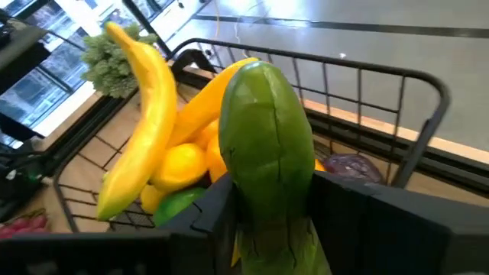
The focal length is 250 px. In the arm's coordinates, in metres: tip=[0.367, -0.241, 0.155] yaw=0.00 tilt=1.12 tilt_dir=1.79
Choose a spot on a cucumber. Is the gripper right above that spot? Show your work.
Cucumber: pixel (266, 165)
Spot straight below the gripper: (273, 180)
Gap right in the picture ≈ 0.005 m, after correcting for the viewing angle (in raw pixels, the point is left of the landing spot)
Gap up in the picture ≈ -0.009 m, after correcting for the viewing angle (in raw pixels, the point is above the landing spot)
Picture right, in the arm's axes = (cos(yaw), sin(yaw)) = (cos(0.00), sin(0.00)) = (1.000, 0.000)
Picture up, in the arm's axes = (-sin(yaw), cos(yaw)) = (0.000, 1.000)
Move = gap right × picture right + gap up × picture up = 0.005 × (1.000, 0.000) + (-0.009) × (0.000, 1.000) = (0.005, -0.009) m
Goal = tip + move = (0.367, -0.241) + (0.005, -0.009) = (0.372, -0.250) m
Distance to move = √(0.005² + (-0.009)²) = 0.010 m
Lined up (within 0.02 m)? 0.010 < 0.02, so yes
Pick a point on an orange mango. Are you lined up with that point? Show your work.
Orange mango: pixel (204, 103)
Spot straight below the gripper: (273, 180)
Gap right in the picture ≈ -0.089 m
Gap up in the picture ≈ 0.148 m
Picture right, in the arm's axes = (cos(yaw), sin(yaw)) = (cos(0.00), sin(0.00)) = (1.000, 0.000)
Picture up, in the arm's axes = (-sin(yaw), cos(yaw)) = (0.000, 1.000)
Move = gap right × picture right + gap up × picture up = -0.089 × (1.000, 0.000) + 0.148 × (0.000, 1.000) = (-0.089, 0.148) m
Goal = tip + move = (0.367, -0.241) + (-0.089, 0.148) = (0.278, -0.093) m
Distance to move = √((-0.089)² + 0.148²) = 0.173 m
Lined up (within 0.02 m)? 0.173 ≥ 0.02, so no
